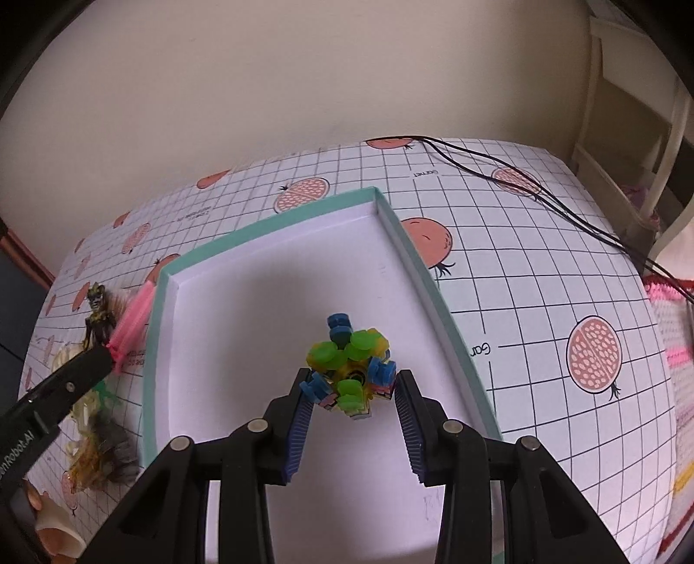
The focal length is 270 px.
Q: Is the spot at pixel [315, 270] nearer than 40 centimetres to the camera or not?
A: yes
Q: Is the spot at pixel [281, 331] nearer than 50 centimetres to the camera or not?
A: yes
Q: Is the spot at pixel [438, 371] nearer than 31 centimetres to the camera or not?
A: yes
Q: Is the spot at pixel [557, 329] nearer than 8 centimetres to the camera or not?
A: no
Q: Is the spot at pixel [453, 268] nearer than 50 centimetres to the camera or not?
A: yes
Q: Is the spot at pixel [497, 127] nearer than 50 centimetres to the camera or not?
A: yes
